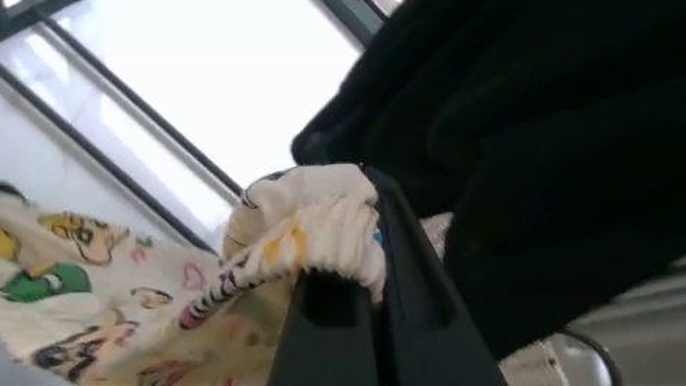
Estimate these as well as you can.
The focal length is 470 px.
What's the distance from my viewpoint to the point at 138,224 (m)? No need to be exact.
That's 0.94 m.
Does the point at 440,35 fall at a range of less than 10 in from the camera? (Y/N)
N
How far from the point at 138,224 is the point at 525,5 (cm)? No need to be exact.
approx 80 cm
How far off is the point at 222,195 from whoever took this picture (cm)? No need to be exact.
It's 109 cm away.
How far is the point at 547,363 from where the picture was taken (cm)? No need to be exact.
It's roughly 92 cm from the lens.
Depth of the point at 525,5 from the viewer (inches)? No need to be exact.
Its depth is about 21 in.
